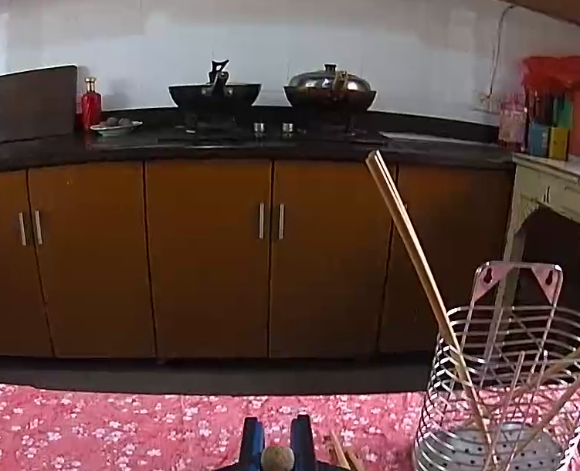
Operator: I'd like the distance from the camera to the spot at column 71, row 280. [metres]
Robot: Estimated at 1.35 meters.
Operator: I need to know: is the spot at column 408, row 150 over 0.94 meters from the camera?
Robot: yep
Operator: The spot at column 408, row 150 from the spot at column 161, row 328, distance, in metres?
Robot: Just about 0.93 meters.
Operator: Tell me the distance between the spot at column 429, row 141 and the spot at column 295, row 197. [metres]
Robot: Best guess: 0.68 meters.
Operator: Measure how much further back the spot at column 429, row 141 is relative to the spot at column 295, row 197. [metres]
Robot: Looks like 0.37 meters.
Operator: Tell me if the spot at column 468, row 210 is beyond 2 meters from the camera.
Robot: nope
